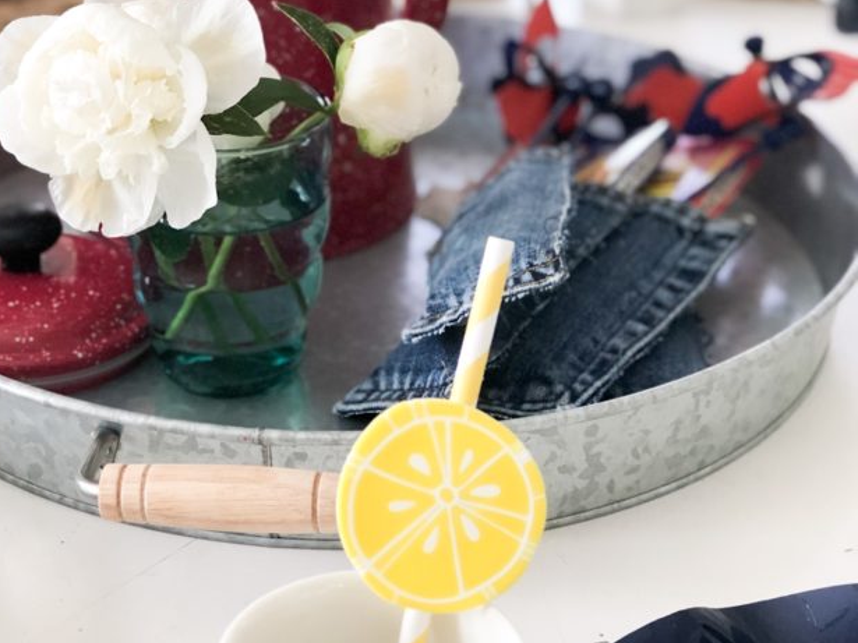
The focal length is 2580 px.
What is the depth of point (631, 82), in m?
1.293
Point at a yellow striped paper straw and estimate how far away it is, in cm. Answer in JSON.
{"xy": [463, 395], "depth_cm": 81.4}
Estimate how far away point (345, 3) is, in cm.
114.5
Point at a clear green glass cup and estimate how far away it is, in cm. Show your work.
Position in the image: (240, 271)
Endpoints: (189, 388), (322, 122)
Size in the image = sqrt((322 - 189)^2 + (388 - 122)^2) = 297 px
True size ≈ 11.8 cm
Depth = focal length * true size / size in the image = 2580 * 11.8 / 297 = 102.5 cm
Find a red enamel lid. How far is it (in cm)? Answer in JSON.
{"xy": [27, 301], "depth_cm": 105.6}
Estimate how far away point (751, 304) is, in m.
1.126
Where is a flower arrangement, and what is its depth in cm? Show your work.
Position in the image: (208, 154)
Endpoints: (20, 21), (320, 239)
Size in the image = sqrt((320 - 20)^2 + (239 - 21)^2) = 371 px
True size ≈ 13.7 cm
Depth = focal length * true size / size in the image = 2580 * 13.7 / 371 = 95.3 cm
